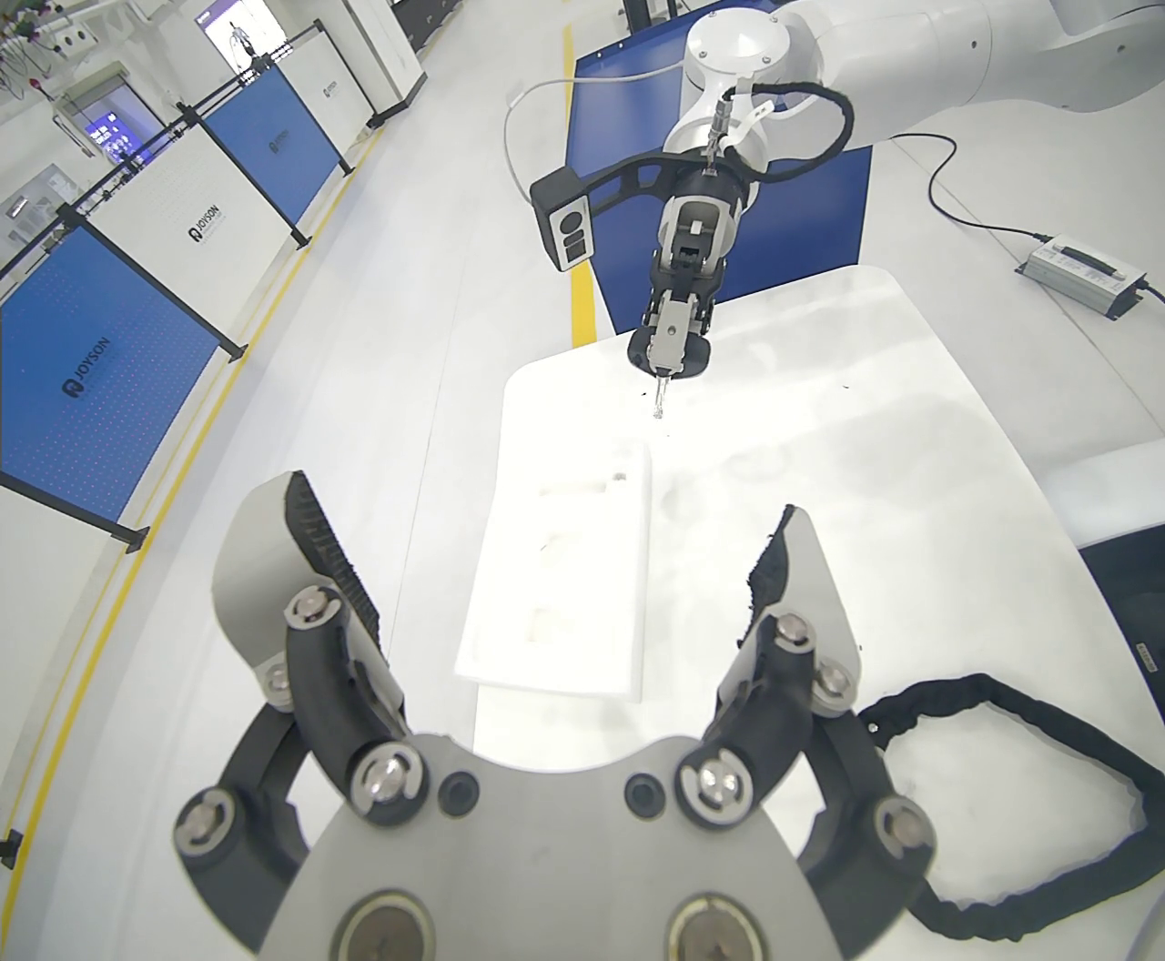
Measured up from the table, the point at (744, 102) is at 34.0 centimetres.
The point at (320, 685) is 41.1 centimetres above the table.
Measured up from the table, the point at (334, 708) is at 41.1 centimetres.
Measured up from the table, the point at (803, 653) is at 37.4 centimetres.
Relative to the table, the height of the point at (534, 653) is 3.6 centimetres.
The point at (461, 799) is 40.6 centimetres above the table.
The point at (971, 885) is 0.0 centimetres above the table.
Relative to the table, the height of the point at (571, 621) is 3.3 centimetres.
